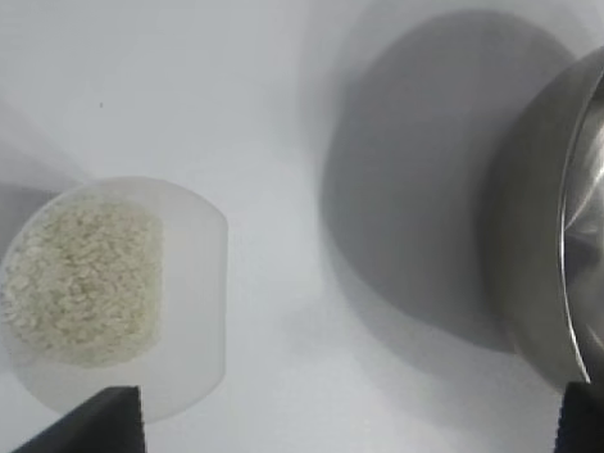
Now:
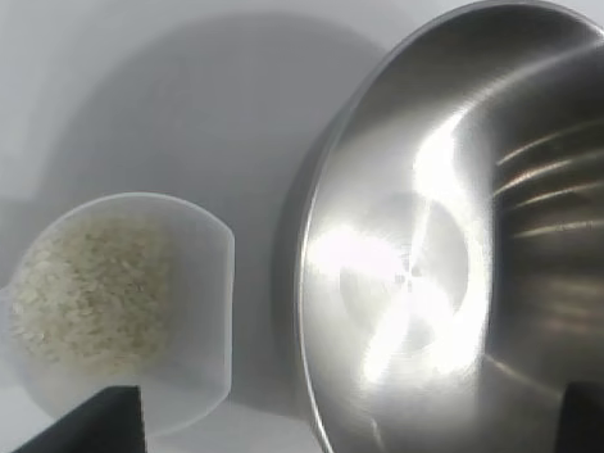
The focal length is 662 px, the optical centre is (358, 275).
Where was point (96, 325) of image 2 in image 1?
[89, 311]
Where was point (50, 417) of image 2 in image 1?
[45, 407]
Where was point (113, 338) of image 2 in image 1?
[107, 324]
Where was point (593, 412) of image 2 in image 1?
on the gripper
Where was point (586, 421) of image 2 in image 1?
on the gripper
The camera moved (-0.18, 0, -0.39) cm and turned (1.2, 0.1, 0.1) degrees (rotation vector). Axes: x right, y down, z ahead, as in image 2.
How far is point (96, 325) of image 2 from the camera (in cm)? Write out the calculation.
Match in image 1: (89, 311)
Lens distortion: small
Without the rotation = (89, 311) rotated by (-1.2, -0.1, -0.1) degrees = (87, 325)
Parallax in x = 87 - 96 = -9 px, too small to triangulate
Estimated depth: about 26.0 cm
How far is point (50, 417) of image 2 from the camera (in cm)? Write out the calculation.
Match in image 1: (45, 407)
Lens distortion: small
Without the rotation = (45, 407) rotated by (-1.2, -0.1, -0.1) degrees = (42, 422)
Parallax in x = 42 - 50 = -8 px, too small to triangulate
Estimated depth: about 26.1 cm
